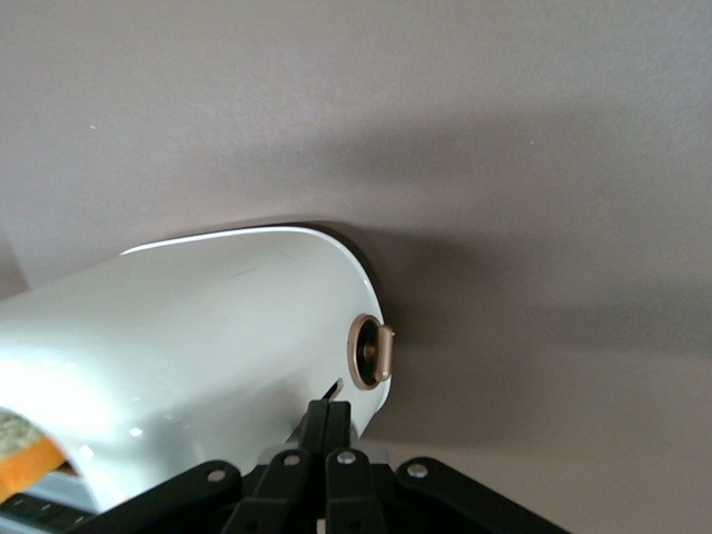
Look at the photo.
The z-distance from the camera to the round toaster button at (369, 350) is 22.5 centimeters.
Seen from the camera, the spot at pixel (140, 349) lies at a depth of 14.9 centimeters.
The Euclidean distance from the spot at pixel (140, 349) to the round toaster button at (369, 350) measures 11.2 centimeters.
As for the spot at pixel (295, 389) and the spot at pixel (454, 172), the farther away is the spot at pixel (454, 172).
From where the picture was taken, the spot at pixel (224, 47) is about 24.7 centimeters away.
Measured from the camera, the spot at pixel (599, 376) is 22.5 centimeters away.
